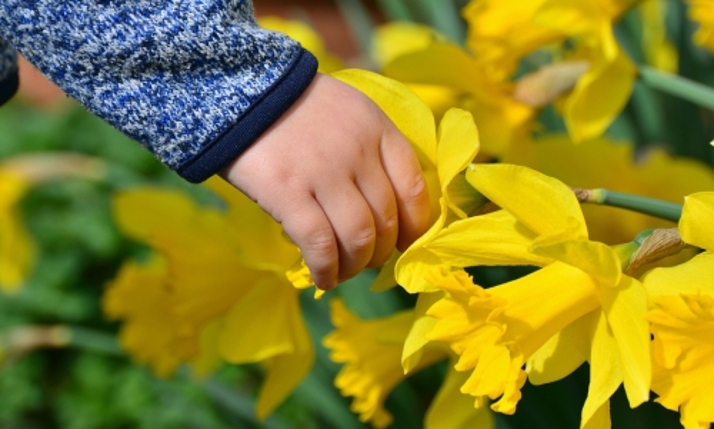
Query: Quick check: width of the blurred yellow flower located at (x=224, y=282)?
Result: Close to 10.2 centimetres.
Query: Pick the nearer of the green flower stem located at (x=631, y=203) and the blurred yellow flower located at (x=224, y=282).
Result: The green flower stem, it seems.
